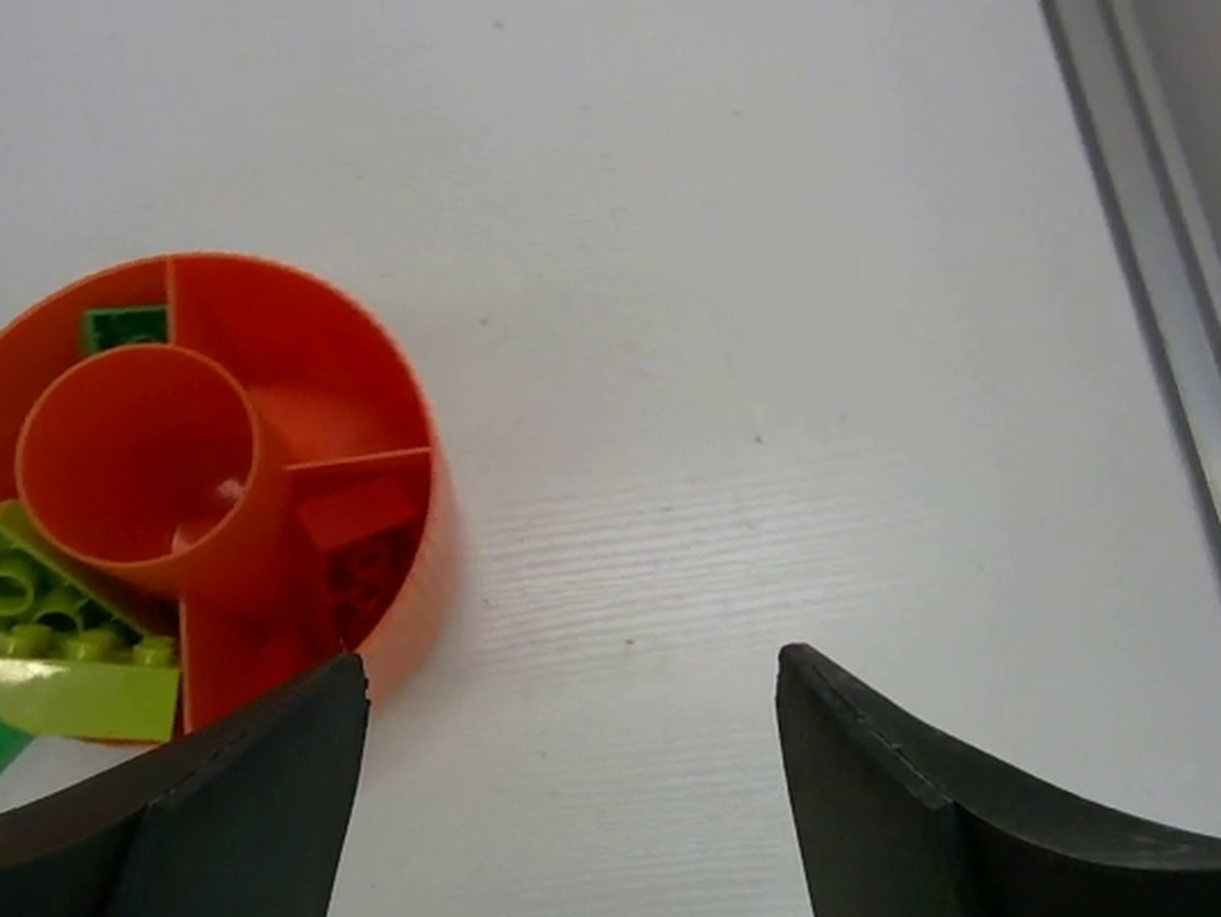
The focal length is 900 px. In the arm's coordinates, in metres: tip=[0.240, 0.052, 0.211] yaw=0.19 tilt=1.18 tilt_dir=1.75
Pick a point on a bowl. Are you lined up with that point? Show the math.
Bowl: pixel (423, 568)
Spot straight below the gripper: (576, 760)
Offset right in the image ≈ -0.043 m
Offset up in the image ≈ 0.046 m
Image right, in the arm's axes = (cos(yaw), sin(yaw)) = (cos(0.19), sin(0.19)) = (0.982, 0.189)
Image up, in the arm's axes = (-sin(yaw), cos(yaw)) = (-0.189, 0.982)
Move = offset right × image right + offset up × image up = -0.043 × (0.982, 0.189) + 0.046 × (-0.189, 0.982) = (-0.051, 0.037) m
New position = tip + move = (0.240, 0.052) + (-0.051, 0.037) = (0.189, 0.089) m
Length of the move = √((-0.051)² + 0.037²) = 0.063 m
Lined up (within 0.02 m)? 0.063 ≥ 0.02, so no
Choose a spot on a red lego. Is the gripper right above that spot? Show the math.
Red lego: pixel (357, 527)
Spot straight below the gripper: (576, 760)
Offset right in the image ≈ -0.061 m
Offset up in the image ≈ 0.057 m
Image right, in the arm's axes = (cos(yaw), sin(yaw)) = (cos(0.19), sin(0.19)) = (0.982, 0.189)
Image up, in the arm's axes = (-sin(yaw), cos(yaw)) = (-0.189, 0.982)
Move = offset right × image right + offset up × image up = -0.061 × (0.982, 0.189) + 0.057 × (-0.189, 0.982) = (-0.071, 0.044) m
New position = tip + move = (0.240, 0.052) + (-0.071, 0.044) = (0.169, 0.096) m
Length of the move = √((-0.071)² + 0.044²) = 0.084 m
Lined up (within 0.02 m)? 0.084 ≥ 0.02, so no
